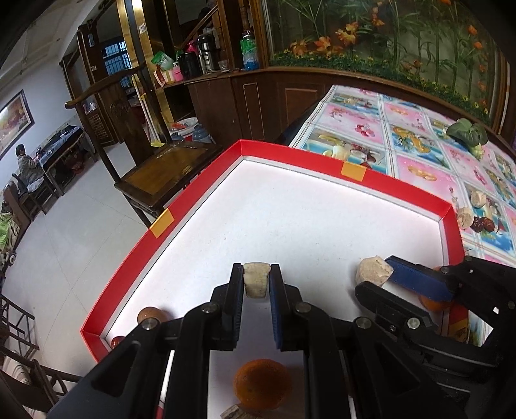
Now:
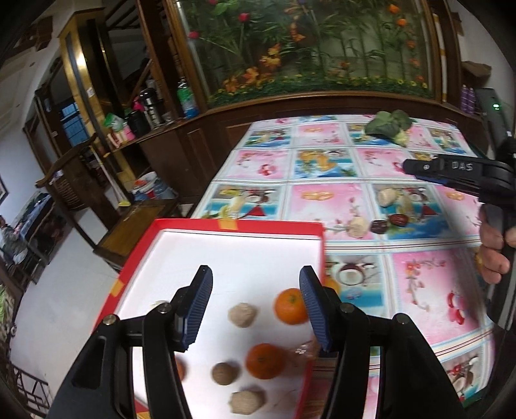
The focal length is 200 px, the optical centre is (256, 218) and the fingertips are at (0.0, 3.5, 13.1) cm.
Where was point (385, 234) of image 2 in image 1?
[479, 234]
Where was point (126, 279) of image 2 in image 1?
[180, 213]
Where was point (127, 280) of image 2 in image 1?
[181, 214]
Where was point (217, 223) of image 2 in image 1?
[338, 164]
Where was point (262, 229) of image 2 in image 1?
[390, 190]
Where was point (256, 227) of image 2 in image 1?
[384, 185]
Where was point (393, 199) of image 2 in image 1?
[483, 203]
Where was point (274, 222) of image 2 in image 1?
[407, 185]
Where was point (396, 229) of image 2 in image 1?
[485, 232]
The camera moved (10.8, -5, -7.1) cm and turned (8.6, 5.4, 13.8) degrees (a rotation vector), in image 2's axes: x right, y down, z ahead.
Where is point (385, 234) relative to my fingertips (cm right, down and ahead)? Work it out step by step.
Match in image 1: (479, 234)
Lens distortion: too large to triangulate
Depth by eye ~ 23.3 cm
Right of the camera ~ 17.9 cm
Down from the camera ~ 2.3 cm
From the fingertips = (right, down, depth) - fingertips = (17.9, 2.3, 23.3) - (0.0, 3.5, 13.1) = (17.9, -1.2, 10.2) cm
Between the fingers? no
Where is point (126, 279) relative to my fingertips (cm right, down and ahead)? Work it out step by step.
Match in image 1: (180, 213)
Lens distortion: too large to triangulate
Depth by eye ~ 23.9 cm
Right of the camera ~ -19.2 cm
Down from the camera ~ 9.1 cm
From the fingertips = (right, down, depth) - fingertips = (-19.2, 9.1, 23.9) - (0.0, 3.5, 13.1) = (-19.2, 5.6, 10.8) cm
Between the fingers? no
